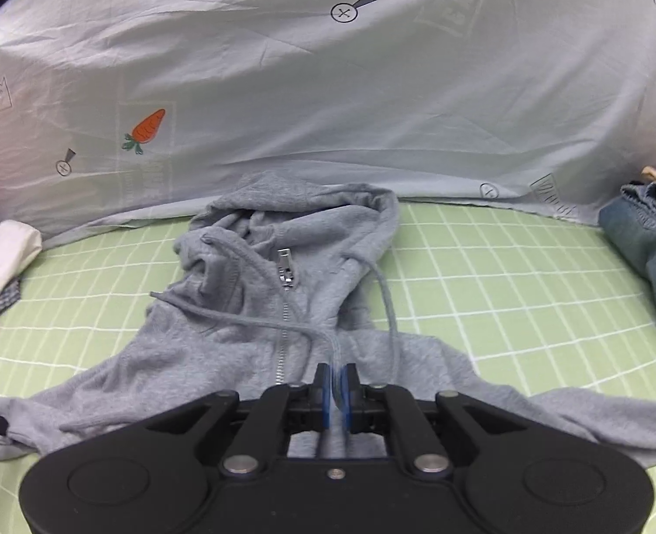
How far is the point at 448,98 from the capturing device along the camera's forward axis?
34.1 centimetres

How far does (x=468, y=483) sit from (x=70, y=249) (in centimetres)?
52.7

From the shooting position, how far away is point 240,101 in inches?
13.20

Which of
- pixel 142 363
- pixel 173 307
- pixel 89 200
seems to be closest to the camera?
pixel 142 363

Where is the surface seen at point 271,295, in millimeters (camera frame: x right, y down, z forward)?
(-43, 22, 246)

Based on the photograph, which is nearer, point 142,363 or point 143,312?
point 142,363

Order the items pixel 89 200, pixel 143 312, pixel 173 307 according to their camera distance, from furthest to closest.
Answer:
pixel 89 200, pixel 143 312, pixel 173 307

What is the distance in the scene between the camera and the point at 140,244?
364 millimetres

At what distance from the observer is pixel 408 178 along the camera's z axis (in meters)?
0.41

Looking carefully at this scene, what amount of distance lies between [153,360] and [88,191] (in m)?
0.33

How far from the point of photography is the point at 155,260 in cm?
33.6

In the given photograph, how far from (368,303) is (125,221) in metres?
0.35

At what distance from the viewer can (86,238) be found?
38.9 cm

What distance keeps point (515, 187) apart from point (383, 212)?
0.707 feet

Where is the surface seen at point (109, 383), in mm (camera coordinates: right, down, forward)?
(-166, 84, 192)

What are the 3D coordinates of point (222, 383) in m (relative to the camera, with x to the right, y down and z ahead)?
(-0.067, 0.072, 0.187)

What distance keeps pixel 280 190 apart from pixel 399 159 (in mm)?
161

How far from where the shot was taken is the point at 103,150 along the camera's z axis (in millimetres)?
329

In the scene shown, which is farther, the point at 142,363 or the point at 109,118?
the point at 109,118

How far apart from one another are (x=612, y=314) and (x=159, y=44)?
0.58 metres

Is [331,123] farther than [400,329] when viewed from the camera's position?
Yes

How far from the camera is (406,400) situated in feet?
0.28

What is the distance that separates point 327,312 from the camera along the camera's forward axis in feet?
0.75
